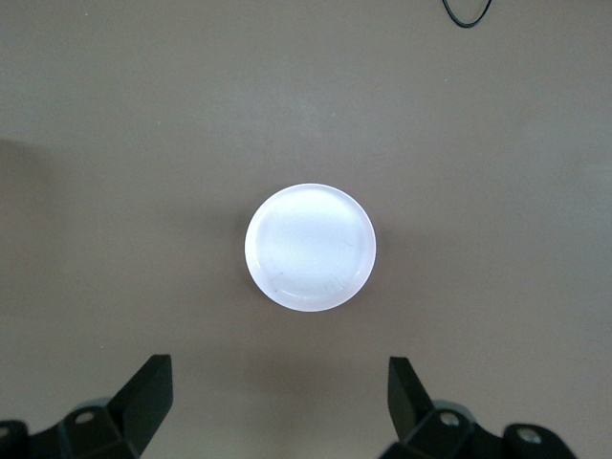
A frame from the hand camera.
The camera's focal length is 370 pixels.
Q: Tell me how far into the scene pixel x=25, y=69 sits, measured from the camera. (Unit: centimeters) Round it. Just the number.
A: 49
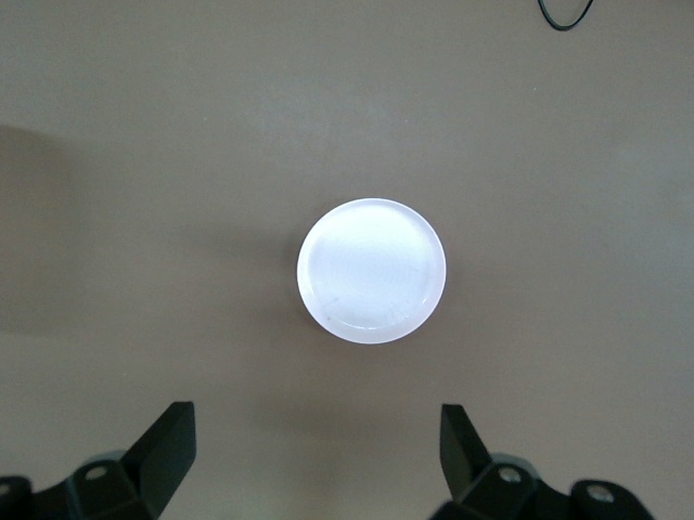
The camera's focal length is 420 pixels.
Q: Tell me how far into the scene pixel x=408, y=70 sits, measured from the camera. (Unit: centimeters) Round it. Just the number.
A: 49
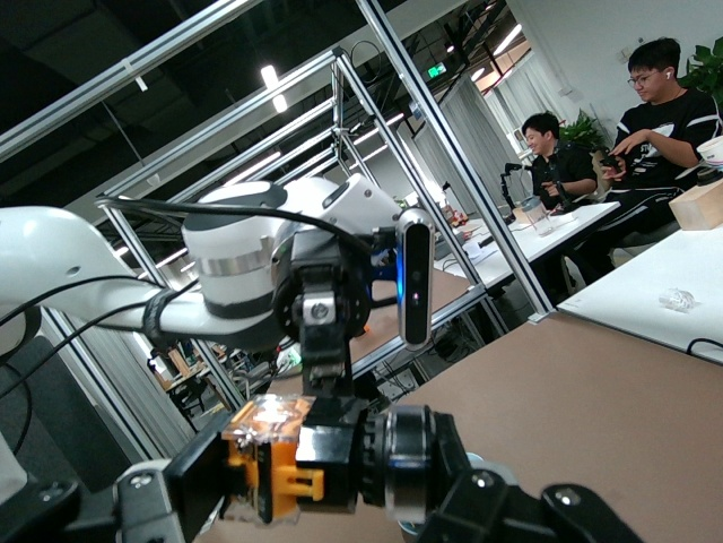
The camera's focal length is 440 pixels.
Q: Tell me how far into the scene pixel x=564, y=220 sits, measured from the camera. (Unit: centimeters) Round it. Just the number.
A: 218
